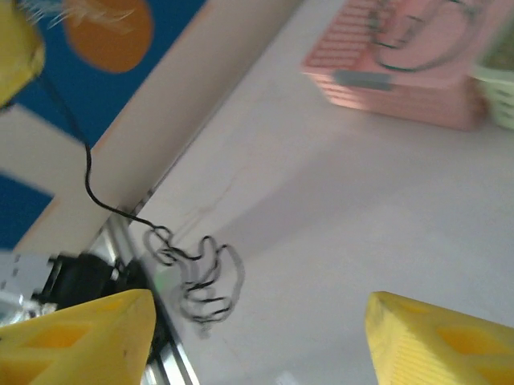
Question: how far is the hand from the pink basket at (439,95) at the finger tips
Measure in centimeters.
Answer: About 28.0 centimeters straight-line.

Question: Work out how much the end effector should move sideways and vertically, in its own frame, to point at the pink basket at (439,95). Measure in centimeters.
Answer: To line the gripper up with the pink basket at (439,95) in its own frame, it should move 16.4 centimeters to the right and 2.3 centimeters up.

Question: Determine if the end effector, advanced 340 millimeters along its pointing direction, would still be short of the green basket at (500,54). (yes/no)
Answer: No

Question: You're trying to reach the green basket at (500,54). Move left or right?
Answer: Right, that's it.

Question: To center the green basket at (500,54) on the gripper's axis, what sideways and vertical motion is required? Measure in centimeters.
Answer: You'd move 20.4 centimeters to the right and 5.8 centimeters up.

